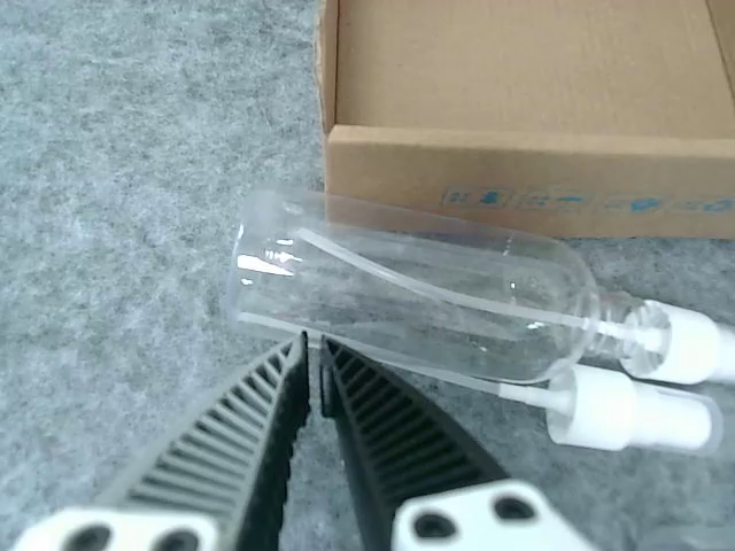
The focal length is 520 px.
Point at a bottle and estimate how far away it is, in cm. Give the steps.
Location: (425, 292)
Edge pixels: (449, 370), (478, 224)
Size in the image = sqrt((478 - 449)**2 + (370 - 224)**2) = 149 px
True size ~ 4.4 cm
Distance = focal length * true size / size in the image = 520 * 4.4 / 149 = 15.4 cm
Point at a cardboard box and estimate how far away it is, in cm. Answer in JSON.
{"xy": [567, 117], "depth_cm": 18.8}
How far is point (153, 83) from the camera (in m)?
0.189
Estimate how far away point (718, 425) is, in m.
0.149
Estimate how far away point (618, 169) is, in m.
0.130
